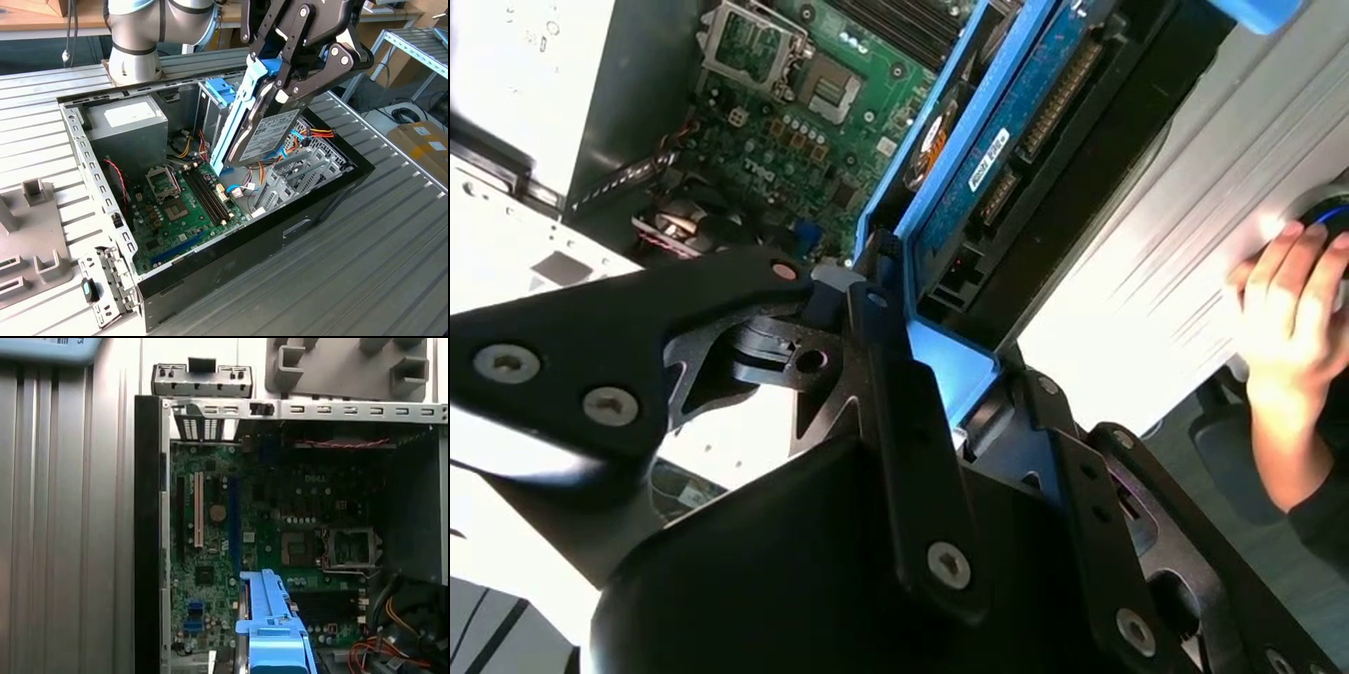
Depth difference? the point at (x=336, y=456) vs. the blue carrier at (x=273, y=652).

35.2 cm

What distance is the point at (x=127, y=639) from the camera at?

47.1 cm

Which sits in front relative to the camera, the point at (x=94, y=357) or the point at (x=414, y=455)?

The point at (x=414, y=455)

